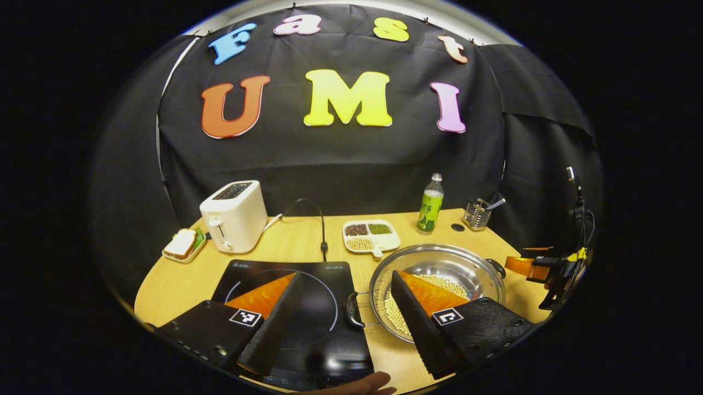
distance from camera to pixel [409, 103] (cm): 59.6
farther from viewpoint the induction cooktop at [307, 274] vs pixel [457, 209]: pixel [457, 209]
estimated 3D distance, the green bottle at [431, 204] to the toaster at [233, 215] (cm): 51.8
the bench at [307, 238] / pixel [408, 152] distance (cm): 54.0
